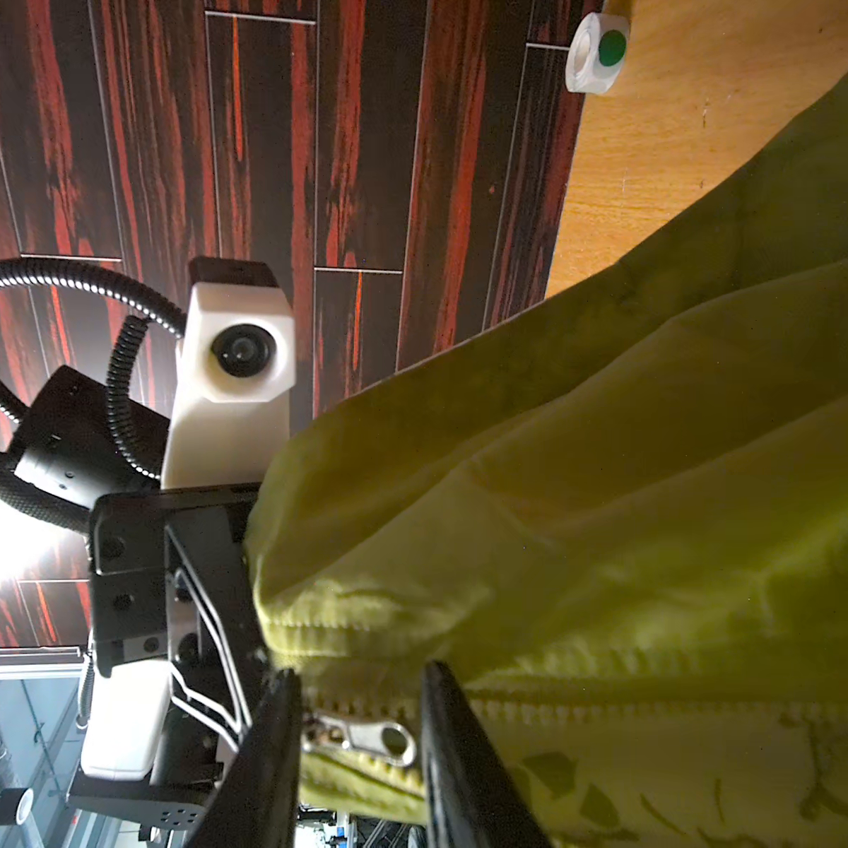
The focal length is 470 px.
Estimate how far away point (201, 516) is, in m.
0.162
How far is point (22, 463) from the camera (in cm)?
21.5
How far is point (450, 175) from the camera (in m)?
0.557
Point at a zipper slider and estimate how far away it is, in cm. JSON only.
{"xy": [386, 740], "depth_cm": 9.6}
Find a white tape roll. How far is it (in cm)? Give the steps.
Position in the image: (598, 48)
Opposite edges: (569, 49), (623, 58)
Span in pixels = sqrt((623 - 569)**2 + (58 - 49)**2) = 55 px
Real span ~ 5.1 cm
Depth = focal length * real span / span in pixels = 470 * 5.1 / 55 = 43.6 cm
